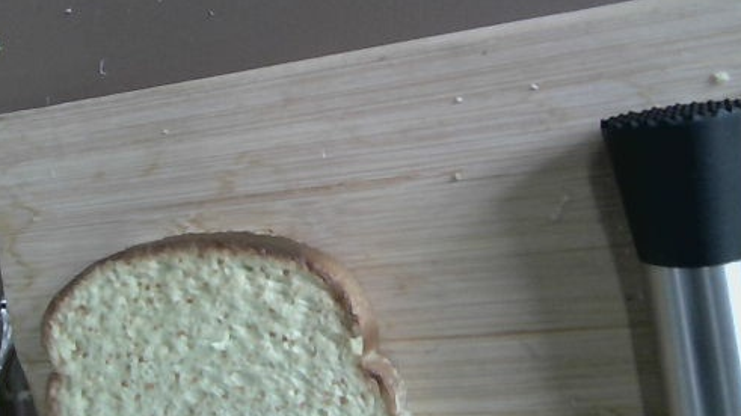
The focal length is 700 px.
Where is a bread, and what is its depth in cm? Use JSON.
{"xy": [221, 376], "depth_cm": 20.0}
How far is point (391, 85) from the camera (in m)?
0.198
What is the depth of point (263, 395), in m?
0.198
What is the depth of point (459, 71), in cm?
19.3
